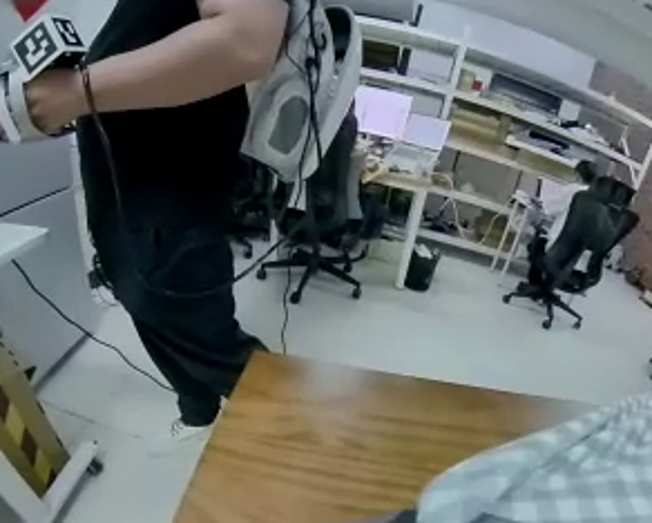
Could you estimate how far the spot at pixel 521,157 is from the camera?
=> Its depth is about 239.1 cm.
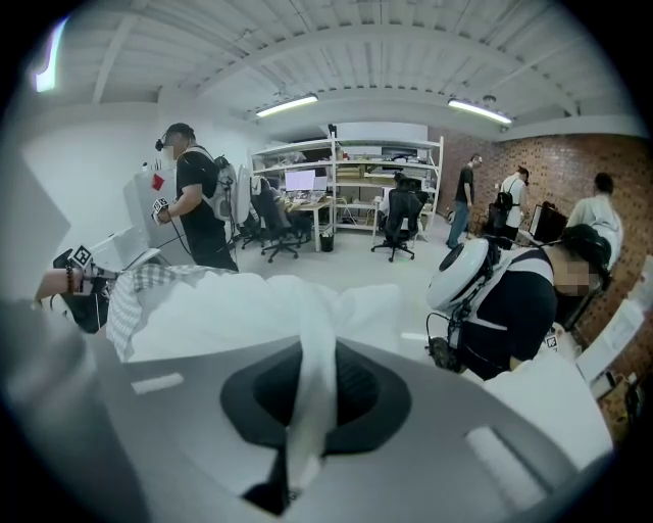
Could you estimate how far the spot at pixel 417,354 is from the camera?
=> Its depth is about 85.6 cm.
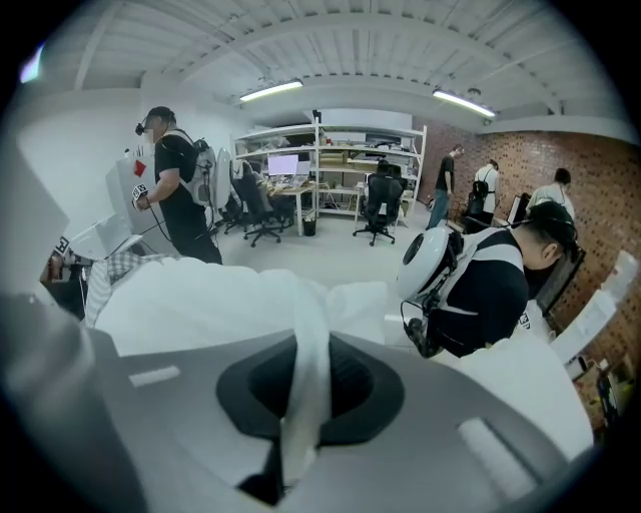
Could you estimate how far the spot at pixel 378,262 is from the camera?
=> Its depth is about 160.6 cm.
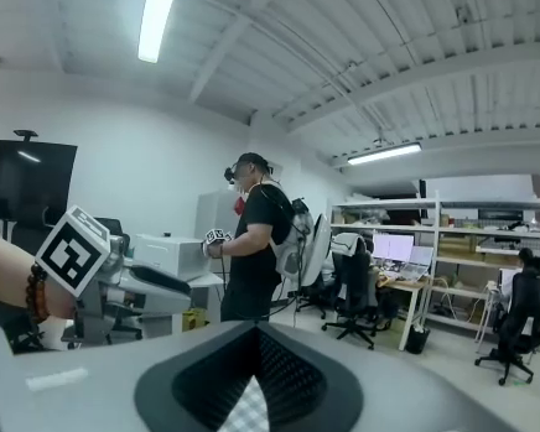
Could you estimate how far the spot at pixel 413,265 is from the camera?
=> Its depth is about 175.8 cm.
